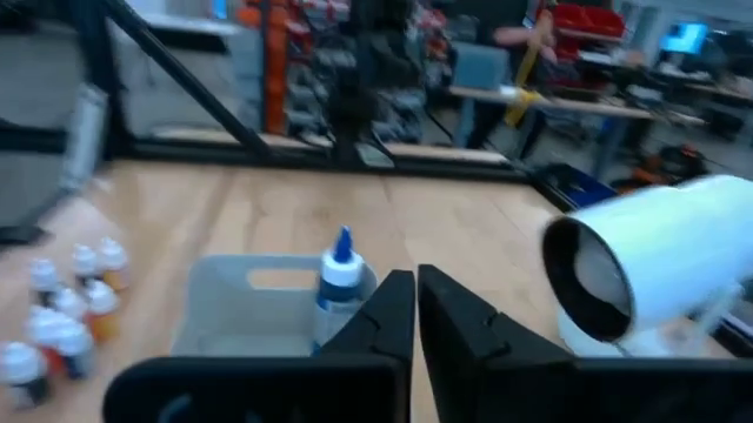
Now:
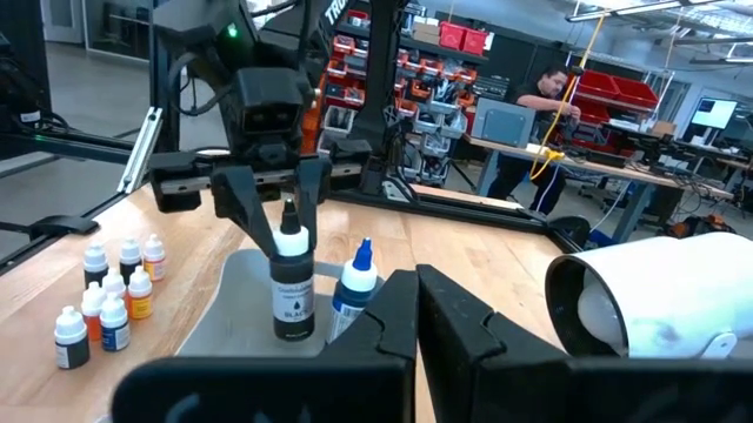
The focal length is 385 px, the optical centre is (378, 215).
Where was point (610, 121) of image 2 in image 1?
[582, 55]
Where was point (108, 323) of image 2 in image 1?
[70, 352]
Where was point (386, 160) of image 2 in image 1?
[359, 122]
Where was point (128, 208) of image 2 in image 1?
[77, 208]
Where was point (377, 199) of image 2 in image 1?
[353, 166]
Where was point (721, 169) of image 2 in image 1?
[690, 95]
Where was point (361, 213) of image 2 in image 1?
[338, 181]
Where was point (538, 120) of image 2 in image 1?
[511, 61]
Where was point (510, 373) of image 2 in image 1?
on the gripper
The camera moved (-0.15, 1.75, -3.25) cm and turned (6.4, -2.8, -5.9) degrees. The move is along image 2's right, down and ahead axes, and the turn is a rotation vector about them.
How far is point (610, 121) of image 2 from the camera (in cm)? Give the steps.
Same point in image 1: (582, 55)
Lens distortion: small
Corrected for the turn = (582, 55) rotated by (-6.4, 2.8, 5.9) degrees = (612, 122)
Shift in x = 612 - 610 = 2 px, too small to triangulate
Depth by eye ≈ 366.4 cm
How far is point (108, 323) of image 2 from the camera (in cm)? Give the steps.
Same point in image 1: (70, 352)
Lens distortion: small
Corrected for the turn = (70, 352) rotated by (-6.4, 2.8, 5.9) degrees = (73, 364)
Shift in y = 364 - 323 = 41 px
Pixels from centre = 364 - 215 = 149 px
Depth = (focal length * move down - pixels from centre * move ahead) / shift = (385 * 1.75 - 149 * (-3.25)) / 41 = (673.75 - (-484.25)) / 41 = 1158 / 41 = 28.2 cm
